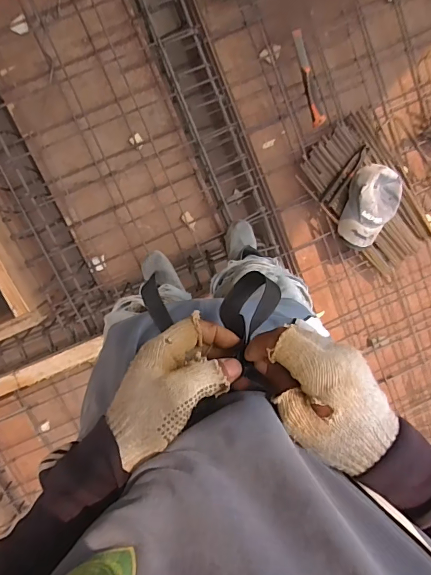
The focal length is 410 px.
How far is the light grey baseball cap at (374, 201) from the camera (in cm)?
140.0
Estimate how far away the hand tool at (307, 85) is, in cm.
134.0
